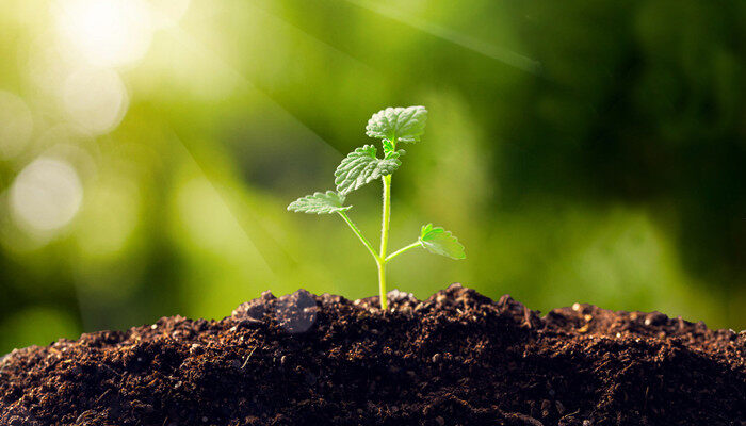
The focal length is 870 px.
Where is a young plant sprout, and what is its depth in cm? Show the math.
Location: (373, 170)
Edge pixels: (373, 115), (386, 307)
Size in pixels = √((386 − 373)² + (307 − 115)²) = 192 px
True size ≈ 7.9 cm
Depth = focal length × true size / size in pixels = 870 × 7.9 / 192 = 35.8 cm
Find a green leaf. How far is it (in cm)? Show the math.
Location: (363, 167)
Edge pixels: (335, 180), (403, 151)
Size in pixels = √((403 − 335)² + (180 − 151)²) = 74 px
True size ≈ 3.0 cm
Depth = focal length × true size / size in pixels = 870 × 3.0 / 74 = 35.3 cm
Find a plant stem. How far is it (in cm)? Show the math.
Location: (384, 240)
Edge pixels: (380, 308), (387, 175)
Size in pixels = √((387 − 380)² + (308 − 175)²) = 133 px
True size ≈ 5.6 cm
Depth = focal length × true size / size in pixels = 870 × 5.6 / 133 = 36.6 cm
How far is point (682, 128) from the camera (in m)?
0.45
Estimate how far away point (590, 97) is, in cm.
45.3
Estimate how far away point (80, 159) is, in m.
0.48
